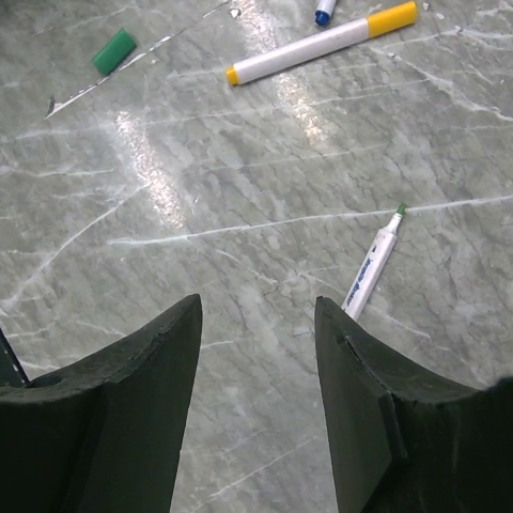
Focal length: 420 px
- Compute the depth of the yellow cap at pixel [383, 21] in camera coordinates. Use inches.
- The yellow cap at pixel [383, 21] sits 10.0 inches from the camera.
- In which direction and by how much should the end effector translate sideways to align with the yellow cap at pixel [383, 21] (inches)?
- The lateral move that lines the hand up with the yellow cap at pixel [383, 21] is 2.9 inches right.
